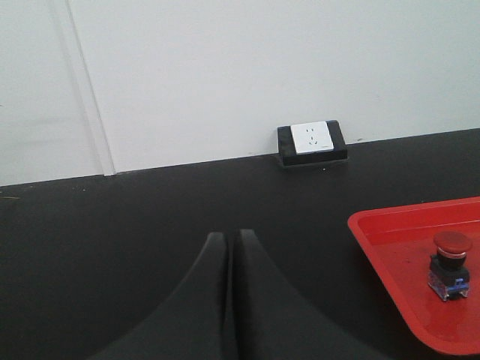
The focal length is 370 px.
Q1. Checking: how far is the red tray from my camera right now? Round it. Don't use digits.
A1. Twenty-one inches.

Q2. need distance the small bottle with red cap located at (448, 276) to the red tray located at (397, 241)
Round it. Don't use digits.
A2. Five inches.

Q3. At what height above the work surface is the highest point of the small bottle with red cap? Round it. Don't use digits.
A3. Three inches.

